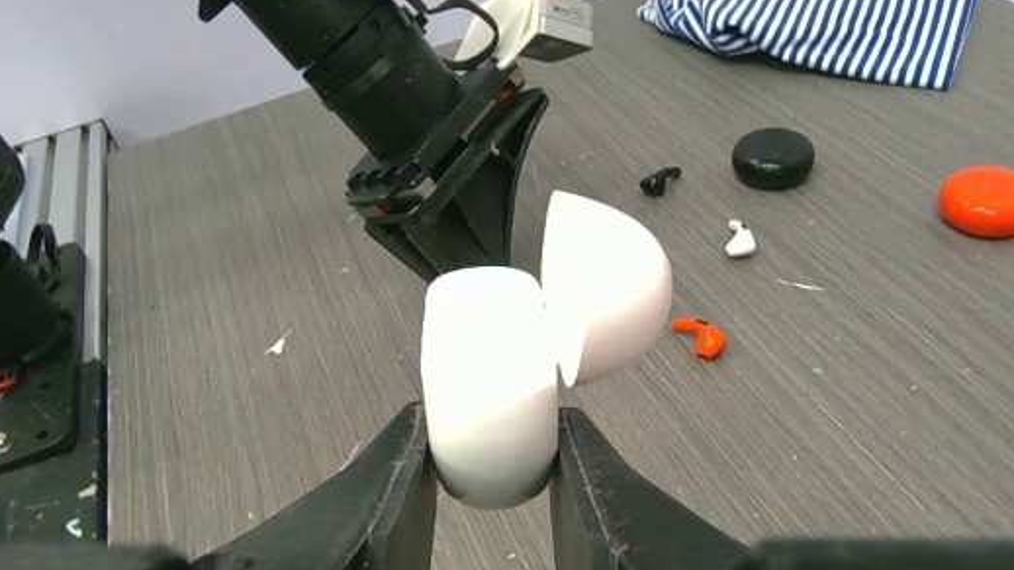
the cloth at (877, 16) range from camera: 575 millimetres.
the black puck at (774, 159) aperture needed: 47 millimetres.
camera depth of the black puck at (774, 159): 464 millimetres.
